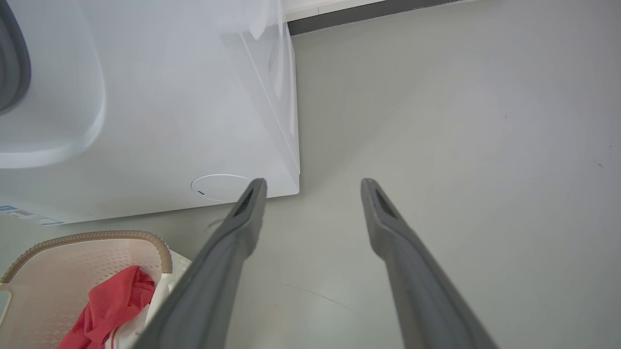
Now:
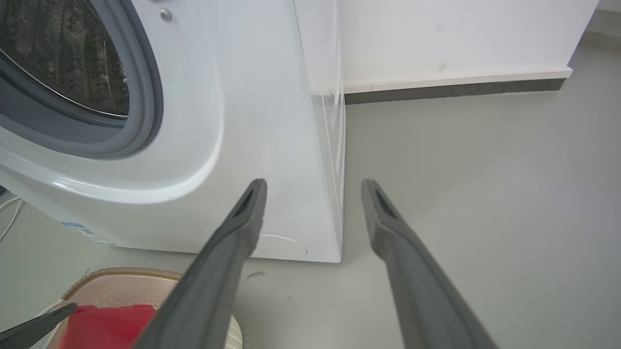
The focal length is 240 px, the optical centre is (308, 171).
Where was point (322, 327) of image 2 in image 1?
[289, 258]
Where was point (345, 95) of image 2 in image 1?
[289, 23]
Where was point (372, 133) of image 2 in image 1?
[323, 61]
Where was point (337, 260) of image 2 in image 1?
[296, 191]
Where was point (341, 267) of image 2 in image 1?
[301, 199]
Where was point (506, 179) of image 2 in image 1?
[460, 88]
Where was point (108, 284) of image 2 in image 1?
[50, 260]
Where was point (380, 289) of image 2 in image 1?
[341, 213]
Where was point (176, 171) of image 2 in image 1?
[75, 114]
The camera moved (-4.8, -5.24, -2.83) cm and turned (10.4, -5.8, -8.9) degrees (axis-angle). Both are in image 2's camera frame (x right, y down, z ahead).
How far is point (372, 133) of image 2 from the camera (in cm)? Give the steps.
Same point in image 1: (323, 61)
Lens distortion: small
Corrected for the turn = (323, 61) rotated by (-10.4, 5.8, 8.9) degrees = (359, 114)
Shift in y = 114 - 133 = -19 px
Pixels from centre = 114 - 171 = -57 px
Depth = (focal length × move down - pixels from centre × move ahead) / shift = (240 × (-5.24) - (-57) × (-2.83)) / (-19) = (-1257.6 - 161.31) / (-19) = -1418.91 / (-19) = 74.7 cm
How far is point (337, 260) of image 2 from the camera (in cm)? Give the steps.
Same point in image 1: (296, 191)
Lens distortion: small
Corrected for the turn = (296, 191) rotated by (-10.4, 5.8, 8.9) degrees = (314, 236)
Shift in y = 236 - 260 = -24 px
Pixels from centre = 236 - 171 = 65 px
Depth = (focal length × move down - pixels from centre × move ahead) / shift = (240 × (-5.24) - 65 × (-2.83)) / (-24) = (-1257.6 - (-183.95)) / (-24) = -1073.65 / (-24) = 44.7 cm
